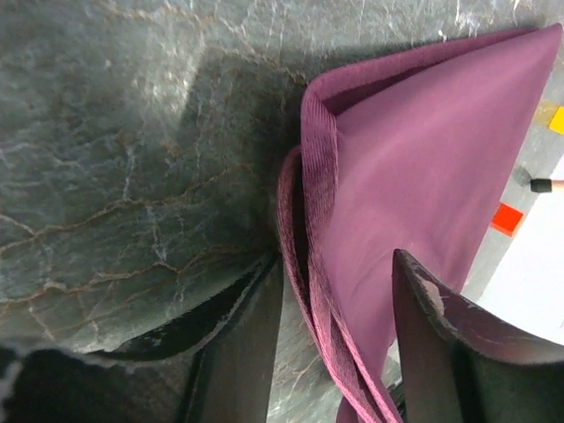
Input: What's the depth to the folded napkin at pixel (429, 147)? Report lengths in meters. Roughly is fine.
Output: 0.18 m
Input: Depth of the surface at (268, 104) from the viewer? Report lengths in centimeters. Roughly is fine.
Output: 11 cm
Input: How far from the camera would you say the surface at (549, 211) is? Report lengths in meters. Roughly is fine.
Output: 0.70 m
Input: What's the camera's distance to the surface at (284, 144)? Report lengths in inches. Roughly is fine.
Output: 5 in
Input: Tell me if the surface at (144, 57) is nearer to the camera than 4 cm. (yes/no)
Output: no
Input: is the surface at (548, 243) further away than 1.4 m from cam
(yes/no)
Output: no
